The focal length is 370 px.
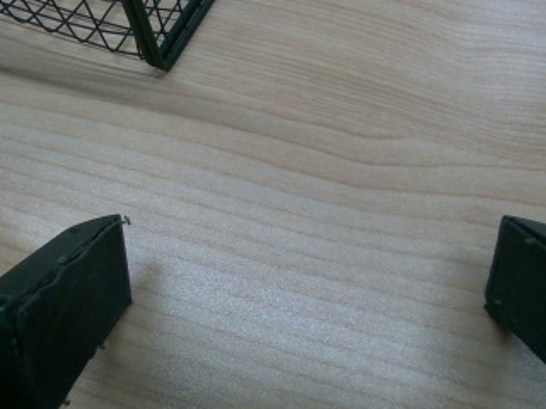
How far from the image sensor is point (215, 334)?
92mm

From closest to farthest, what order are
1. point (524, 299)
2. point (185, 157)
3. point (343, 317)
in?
point (524, 299), point (343, 317), point (185, 157)

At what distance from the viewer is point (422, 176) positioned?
111mm

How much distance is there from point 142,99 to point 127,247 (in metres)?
0.053

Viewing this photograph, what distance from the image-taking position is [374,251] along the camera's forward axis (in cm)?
10.1

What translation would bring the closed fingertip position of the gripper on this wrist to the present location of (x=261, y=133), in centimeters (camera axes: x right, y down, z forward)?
(-1.3, -2.9, 0.6)

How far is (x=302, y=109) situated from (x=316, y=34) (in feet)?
0.120

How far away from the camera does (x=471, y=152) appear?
115mm

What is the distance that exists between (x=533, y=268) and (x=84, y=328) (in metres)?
0.085

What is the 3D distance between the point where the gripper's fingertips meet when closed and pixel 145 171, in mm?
51

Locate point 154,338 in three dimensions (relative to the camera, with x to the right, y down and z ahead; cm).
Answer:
(-2.9, 3.3, 9.2)

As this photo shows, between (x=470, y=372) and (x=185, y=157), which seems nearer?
(x=470, y=372)

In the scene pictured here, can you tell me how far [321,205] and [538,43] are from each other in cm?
10.7

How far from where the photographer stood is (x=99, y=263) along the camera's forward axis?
0.238ft

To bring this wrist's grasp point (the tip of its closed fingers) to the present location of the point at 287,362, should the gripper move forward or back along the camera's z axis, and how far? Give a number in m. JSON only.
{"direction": "back", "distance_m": 0.023}

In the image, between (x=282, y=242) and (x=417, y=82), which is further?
(x=417, y=82)

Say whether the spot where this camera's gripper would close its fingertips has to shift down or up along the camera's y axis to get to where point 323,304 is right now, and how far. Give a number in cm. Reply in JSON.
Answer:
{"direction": "down", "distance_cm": 1.9}

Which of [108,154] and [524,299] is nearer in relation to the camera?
[524,299]

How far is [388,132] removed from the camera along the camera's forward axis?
0.118 meters

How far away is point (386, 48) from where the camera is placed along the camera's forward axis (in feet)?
0.444

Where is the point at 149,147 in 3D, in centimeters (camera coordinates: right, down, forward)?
(-3.9, -1.8, 11.7)

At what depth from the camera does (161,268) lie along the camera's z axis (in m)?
0.100

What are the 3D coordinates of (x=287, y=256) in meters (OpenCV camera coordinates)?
(0.004, 0.014, 0.101)

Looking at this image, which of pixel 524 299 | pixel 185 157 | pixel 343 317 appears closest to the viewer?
pixel 524 299

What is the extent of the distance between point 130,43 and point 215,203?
0.076m

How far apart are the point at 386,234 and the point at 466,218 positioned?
0.024 m

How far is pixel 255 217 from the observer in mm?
106
